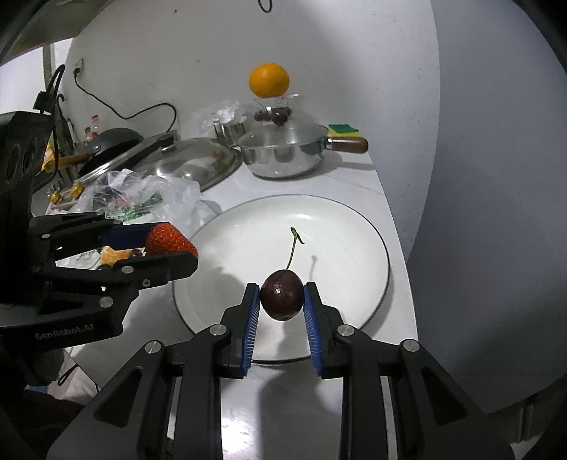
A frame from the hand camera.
depth from camera for pixel (444, 317)
312 millimetres
depth from camera for the dark cherry at pixel (281, 299)
110 millimetres
depth from camera for pixel (272, 79)
396 millimetres
